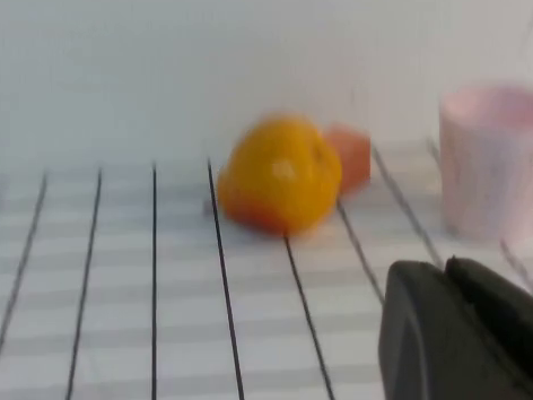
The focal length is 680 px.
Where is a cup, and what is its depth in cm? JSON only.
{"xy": [488, 158], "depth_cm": 46.2}
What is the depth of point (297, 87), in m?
0.603
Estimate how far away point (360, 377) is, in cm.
39.0
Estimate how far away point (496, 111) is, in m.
0.515
